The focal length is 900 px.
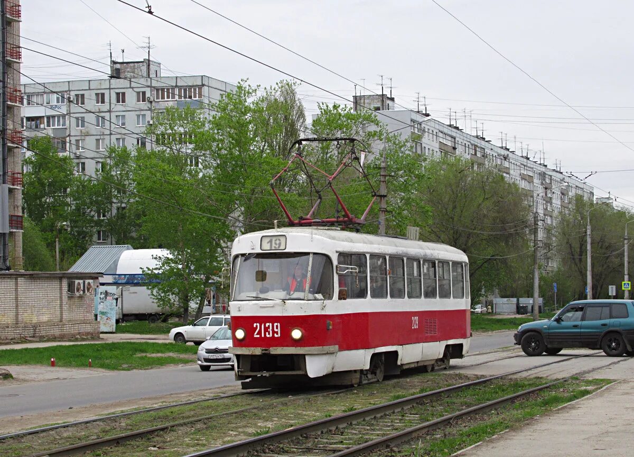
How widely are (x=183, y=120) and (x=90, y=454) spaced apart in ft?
188

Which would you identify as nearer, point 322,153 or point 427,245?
point 427,245

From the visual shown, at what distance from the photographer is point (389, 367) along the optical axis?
19.1m

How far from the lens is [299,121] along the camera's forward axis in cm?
5822

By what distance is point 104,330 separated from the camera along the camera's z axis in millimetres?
45531

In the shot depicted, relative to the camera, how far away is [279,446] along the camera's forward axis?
33.3 ft

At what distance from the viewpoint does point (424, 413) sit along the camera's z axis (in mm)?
13039

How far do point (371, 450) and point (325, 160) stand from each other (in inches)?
1846

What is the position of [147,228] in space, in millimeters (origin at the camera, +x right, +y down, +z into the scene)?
(-10936, 17, 58375)

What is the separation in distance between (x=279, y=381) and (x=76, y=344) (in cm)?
1860

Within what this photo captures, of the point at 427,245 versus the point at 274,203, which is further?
the point at 274,203

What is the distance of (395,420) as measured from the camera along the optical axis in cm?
1233

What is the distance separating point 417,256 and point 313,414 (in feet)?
24.4

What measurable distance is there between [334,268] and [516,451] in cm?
721

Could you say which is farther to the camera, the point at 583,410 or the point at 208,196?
the point at 208,196

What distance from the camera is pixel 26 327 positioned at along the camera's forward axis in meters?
36.1

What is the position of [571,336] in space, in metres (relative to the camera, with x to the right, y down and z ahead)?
(7.41, 3.12, 26.27)

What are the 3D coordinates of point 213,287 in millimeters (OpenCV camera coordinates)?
(-5563, 3157, 48438)

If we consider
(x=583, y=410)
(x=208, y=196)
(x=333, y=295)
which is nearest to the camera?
(x=583, y=410)

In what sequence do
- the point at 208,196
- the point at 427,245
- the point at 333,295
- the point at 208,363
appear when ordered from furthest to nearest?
1. the point at 208,196
2. the point at 208,363
3. the point at 427,245
4. the point at 333,295

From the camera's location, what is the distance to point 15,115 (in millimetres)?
63219

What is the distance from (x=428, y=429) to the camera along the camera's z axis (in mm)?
11281

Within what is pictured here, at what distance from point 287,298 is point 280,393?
1978mm
